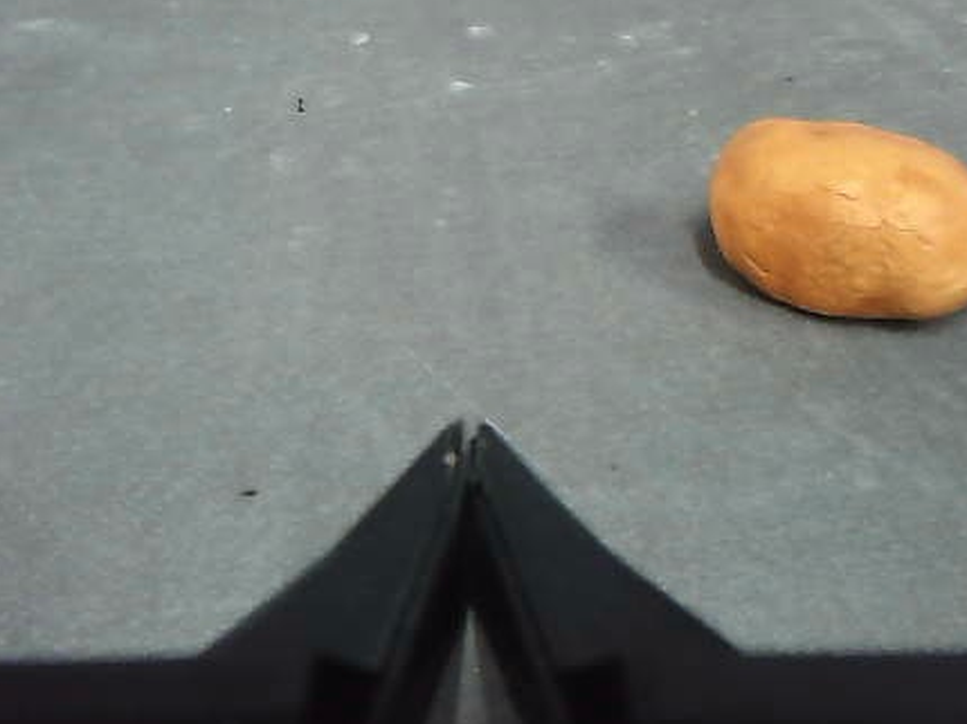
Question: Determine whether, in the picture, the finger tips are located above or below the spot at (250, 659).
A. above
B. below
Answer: A

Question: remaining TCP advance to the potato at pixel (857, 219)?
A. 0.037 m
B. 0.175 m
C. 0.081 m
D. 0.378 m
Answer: B

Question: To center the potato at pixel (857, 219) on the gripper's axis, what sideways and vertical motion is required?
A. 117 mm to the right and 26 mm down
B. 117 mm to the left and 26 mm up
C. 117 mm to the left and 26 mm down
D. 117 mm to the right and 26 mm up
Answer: A

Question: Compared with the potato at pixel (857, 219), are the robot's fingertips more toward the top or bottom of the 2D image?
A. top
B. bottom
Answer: B

